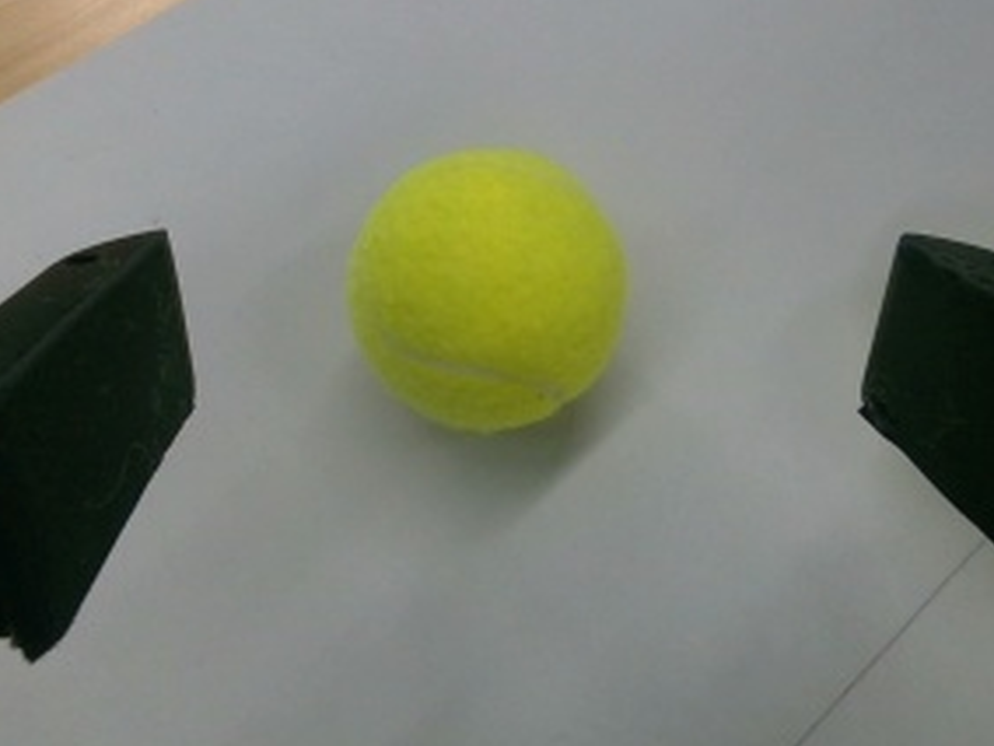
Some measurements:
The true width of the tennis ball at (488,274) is 6.2 centimetres.
